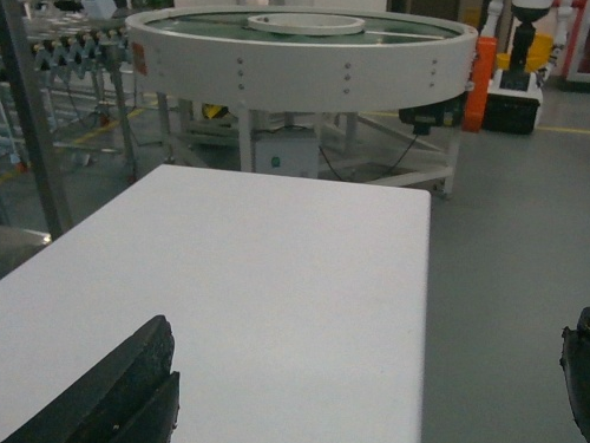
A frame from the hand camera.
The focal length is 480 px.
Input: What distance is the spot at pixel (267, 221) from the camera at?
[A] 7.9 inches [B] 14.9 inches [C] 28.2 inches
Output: C
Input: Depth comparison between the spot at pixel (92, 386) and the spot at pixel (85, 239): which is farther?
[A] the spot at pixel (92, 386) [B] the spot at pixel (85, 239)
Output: B
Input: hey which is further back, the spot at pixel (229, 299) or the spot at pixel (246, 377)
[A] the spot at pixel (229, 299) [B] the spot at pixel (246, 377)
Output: A
